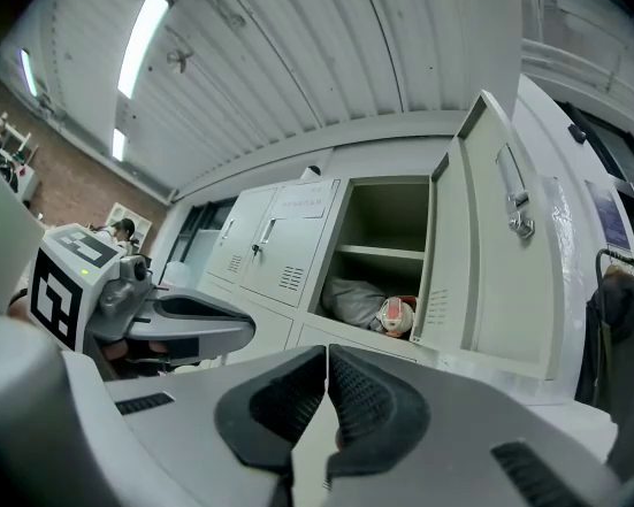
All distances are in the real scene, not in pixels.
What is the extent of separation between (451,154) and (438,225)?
0.538 ft

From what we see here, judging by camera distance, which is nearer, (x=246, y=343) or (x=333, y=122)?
(x=246, y=343)

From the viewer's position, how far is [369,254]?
0.464m

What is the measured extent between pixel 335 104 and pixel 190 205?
3974 millimetres

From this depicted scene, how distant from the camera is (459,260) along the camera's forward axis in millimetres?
219

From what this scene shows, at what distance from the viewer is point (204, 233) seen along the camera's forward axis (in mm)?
2794

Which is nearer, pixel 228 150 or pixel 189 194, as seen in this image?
pixel 228 150

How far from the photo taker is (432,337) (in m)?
0.238

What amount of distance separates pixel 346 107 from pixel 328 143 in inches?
13.70

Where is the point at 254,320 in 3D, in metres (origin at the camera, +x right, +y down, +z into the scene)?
(-0.188, 0.200, 0.492)

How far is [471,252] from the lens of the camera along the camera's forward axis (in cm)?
19.2

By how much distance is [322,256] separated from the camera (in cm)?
46.4

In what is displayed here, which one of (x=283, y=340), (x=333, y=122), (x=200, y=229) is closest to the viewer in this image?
(x=283, y=340)

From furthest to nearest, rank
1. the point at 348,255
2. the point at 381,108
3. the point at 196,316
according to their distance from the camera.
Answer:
the point at 381,108 → the point at 348,255 → the point at 196,316

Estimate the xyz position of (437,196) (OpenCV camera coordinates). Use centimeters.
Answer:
(30.1, -14.7, 37.2)

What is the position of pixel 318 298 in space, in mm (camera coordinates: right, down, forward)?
(3, 118, 449)

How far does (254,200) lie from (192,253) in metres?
2.756

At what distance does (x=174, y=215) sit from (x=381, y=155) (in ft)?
14.680

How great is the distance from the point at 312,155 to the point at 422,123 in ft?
3.215

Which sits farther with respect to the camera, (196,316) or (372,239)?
(372,239)

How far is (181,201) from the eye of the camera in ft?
11.741

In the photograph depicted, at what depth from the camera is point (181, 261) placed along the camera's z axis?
9.115ft

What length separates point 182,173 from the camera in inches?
114.19
